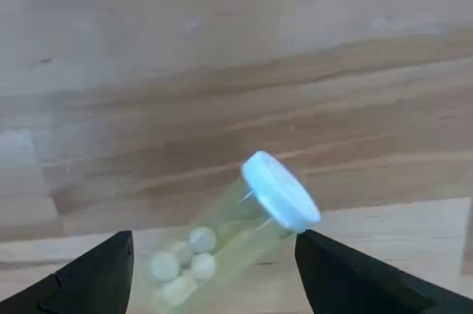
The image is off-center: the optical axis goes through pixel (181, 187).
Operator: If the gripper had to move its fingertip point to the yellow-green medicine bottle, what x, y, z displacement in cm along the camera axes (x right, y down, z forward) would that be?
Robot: (0.6, -0.3, 0.8)
